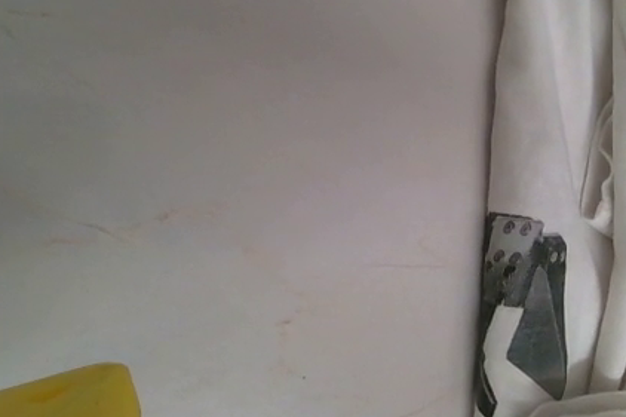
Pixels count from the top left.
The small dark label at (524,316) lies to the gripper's right.
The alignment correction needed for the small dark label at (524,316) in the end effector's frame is 43mm right and 49mm down.
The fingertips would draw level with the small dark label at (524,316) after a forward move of 78mm.
